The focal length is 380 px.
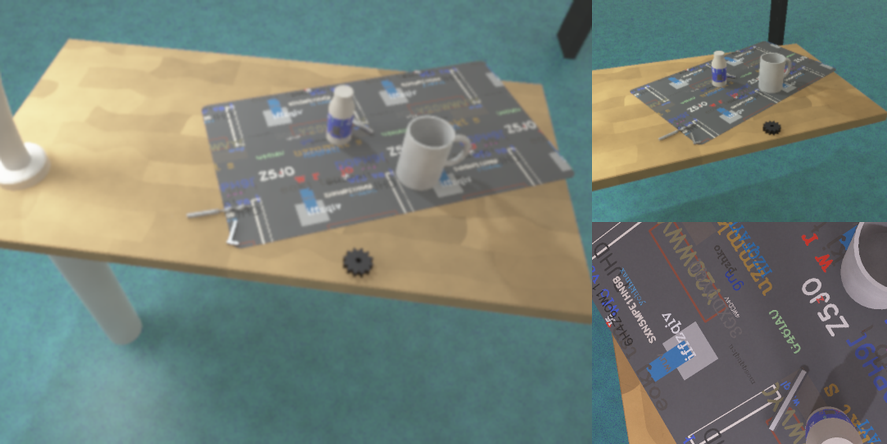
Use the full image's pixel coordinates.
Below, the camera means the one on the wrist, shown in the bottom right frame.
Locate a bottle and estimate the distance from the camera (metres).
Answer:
(833, 443), 0.263 metres

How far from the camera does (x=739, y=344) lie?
377 millimetres

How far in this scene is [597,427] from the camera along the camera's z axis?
1.079 metres

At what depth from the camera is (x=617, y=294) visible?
0.401 m

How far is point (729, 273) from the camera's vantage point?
0.381 meters

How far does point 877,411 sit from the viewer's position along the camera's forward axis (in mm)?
354

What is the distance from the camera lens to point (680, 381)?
38.6 centimetres

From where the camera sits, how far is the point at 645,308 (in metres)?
0.395

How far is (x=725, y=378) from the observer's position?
1.241ft
